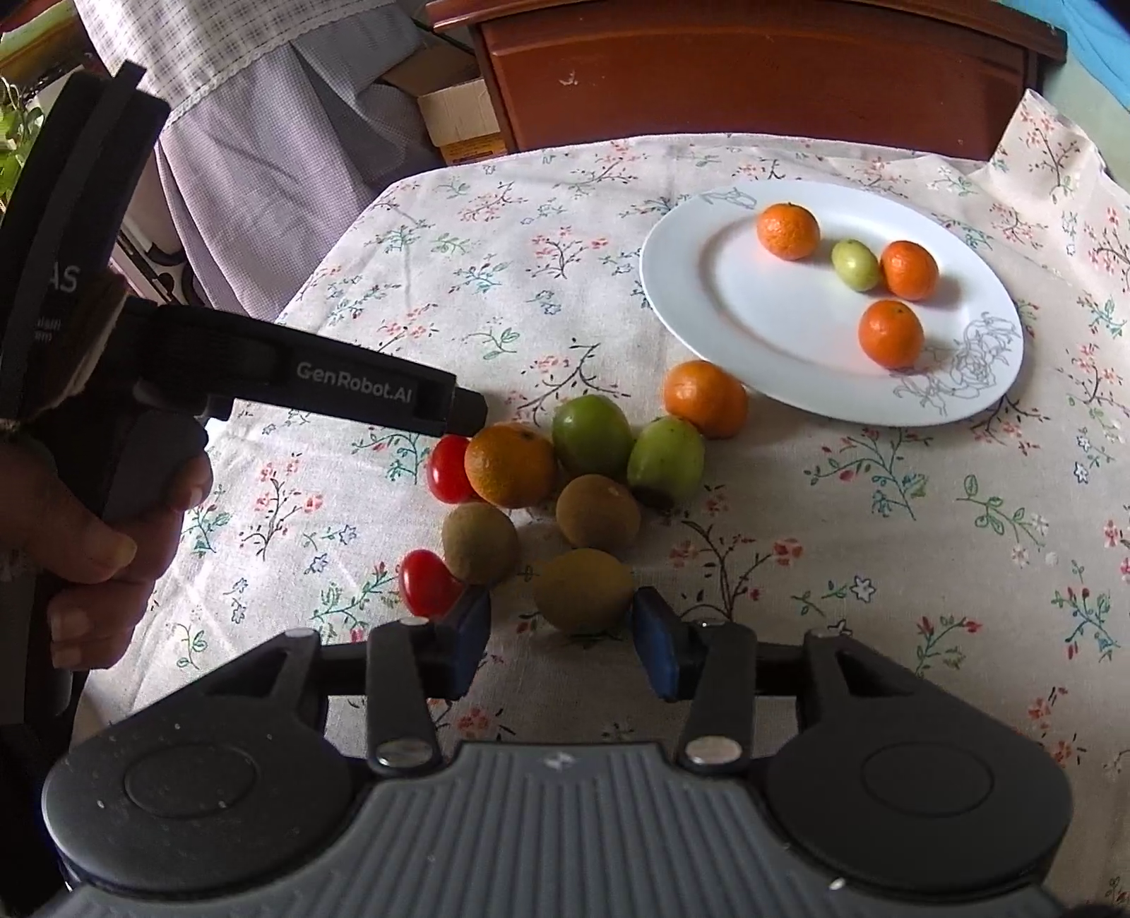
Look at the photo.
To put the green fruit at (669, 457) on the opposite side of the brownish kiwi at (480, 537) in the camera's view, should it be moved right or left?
Left
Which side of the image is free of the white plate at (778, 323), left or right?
Left
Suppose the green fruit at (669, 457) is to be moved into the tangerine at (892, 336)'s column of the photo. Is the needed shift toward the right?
Yes
